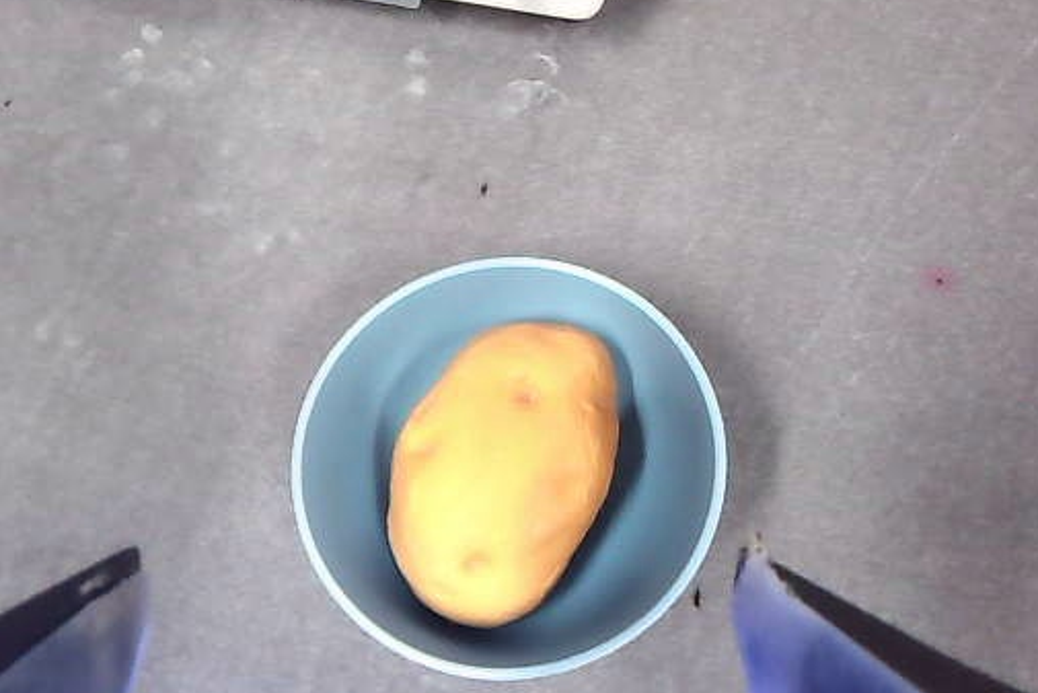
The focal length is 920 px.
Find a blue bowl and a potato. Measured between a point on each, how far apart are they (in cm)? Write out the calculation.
Blue bowl: at (638, 560), depth ≈ 28.4 cm
Potato: at (504, 453), depth ≈ 25.9 cm
Difference in the image plane ≈ 5.5 cm
Depth difference = 28.4 - 25.9 = 2.5 cm
Total distance = sqrt(difference in the image plane^2 + depth difference^2) = sqrt(5.5^2 + 2.5^2) = 6.0 cm
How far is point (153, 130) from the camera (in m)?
0.391
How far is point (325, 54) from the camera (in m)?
0.389
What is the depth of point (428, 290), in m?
0.289
